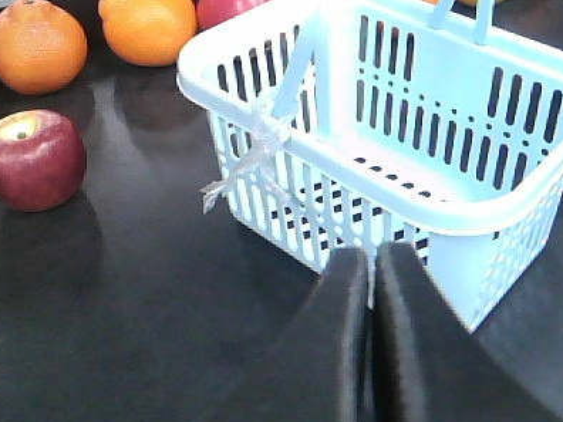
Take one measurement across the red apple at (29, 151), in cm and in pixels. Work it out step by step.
True span: about 8.3 cm
Edge pixels: (16, 112), (48, 208)
Span in the image = sqrt((48 - 16)^2 + (208 - 112)^2) = 101 px
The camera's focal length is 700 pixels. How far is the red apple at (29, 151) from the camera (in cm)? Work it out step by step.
Depth = focal length * true span / span in the image = 700 * 8.3 / 101 = 57.5 cm
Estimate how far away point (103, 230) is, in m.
0.57
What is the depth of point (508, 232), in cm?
43.3
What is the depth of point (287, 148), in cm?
43.1
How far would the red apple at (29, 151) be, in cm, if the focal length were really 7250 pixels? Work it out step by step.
Depth = focal length * true span / span in the image = 7250 * 8.3 / 101 = 595.8 cm
